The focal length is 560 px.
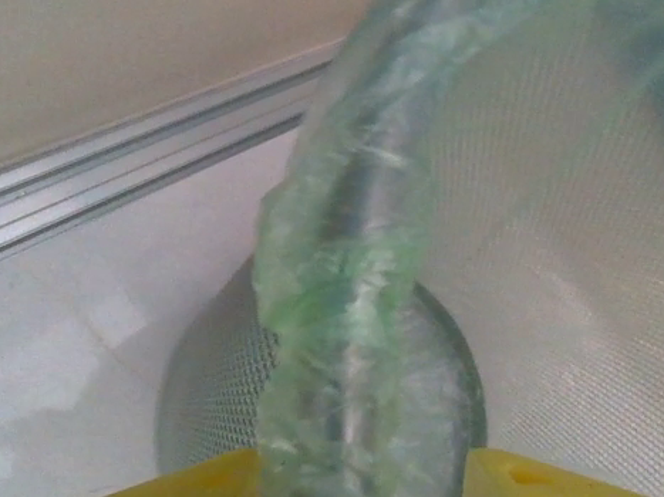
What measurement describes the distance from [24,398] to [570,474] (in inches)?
11.21

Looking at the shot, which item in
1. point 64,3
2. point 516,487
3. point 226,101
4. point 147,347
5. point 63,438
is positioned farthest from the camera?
point 226,101

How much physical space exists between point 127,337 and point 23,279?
6.1cm

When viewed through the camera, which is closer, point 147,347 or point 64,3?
point 64,3

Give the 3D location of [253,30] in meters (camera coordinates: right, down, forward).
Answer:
(-0.051, -0.143, 0.375)

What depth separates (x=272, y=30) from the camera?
390 mm

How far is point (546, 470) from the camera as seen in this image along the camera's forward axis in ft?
0.256

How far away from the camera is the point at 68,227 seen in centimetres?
31.9

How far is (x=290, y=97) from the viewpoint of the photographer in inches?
16.85

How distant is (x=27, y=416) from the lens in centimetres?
28.3

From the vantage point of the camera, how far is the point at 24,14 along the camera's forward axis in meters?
0.239

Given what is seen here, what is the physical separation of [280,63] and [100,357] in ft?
0.848

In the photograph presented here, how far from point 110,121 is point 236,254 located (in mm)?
117

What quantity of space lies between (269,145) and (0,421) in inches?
8.87

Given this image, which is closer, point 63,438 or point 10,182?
point 63,438

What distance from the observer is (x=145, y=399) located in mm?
309

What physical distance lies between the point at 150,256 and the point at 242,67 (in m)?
0.164

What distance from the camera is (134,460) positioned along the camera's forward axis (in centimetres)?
29.7

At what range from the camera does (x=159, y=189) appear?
348 mm

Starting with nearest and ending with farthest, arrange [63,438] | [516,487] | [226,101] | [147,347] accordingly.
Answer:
[516,487]
[63,438]
[147,347]
[226,101]

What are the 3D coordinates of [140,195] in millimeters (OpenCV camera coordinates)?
(-115, -32, 343)

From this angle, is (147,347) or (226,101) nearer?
(147,347)

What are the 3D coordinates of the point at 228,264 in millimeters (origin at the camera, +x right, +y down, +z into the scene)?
(-64, 10, 351)
